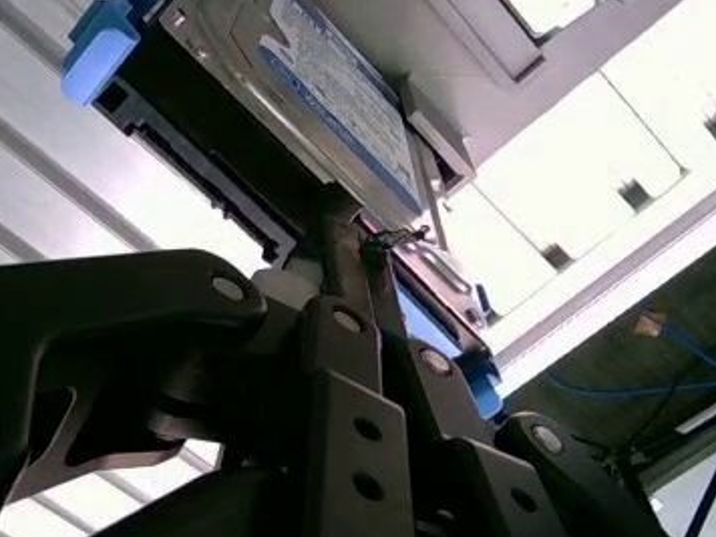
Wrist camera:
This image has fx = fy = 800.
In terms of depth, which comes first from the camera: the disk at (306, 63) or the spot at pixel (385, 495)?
spot at pixel (385, 495)
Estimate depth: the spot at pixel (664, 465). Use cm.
134.1
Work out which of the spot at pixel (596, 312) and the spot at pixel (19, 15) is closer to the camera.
spot at pixel (19, 15)
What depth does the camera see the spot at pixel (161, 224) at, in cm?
33.4
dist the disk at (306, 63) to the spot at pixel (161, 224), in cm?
14.5
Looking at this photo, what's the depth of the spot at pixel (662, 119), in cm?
32.5
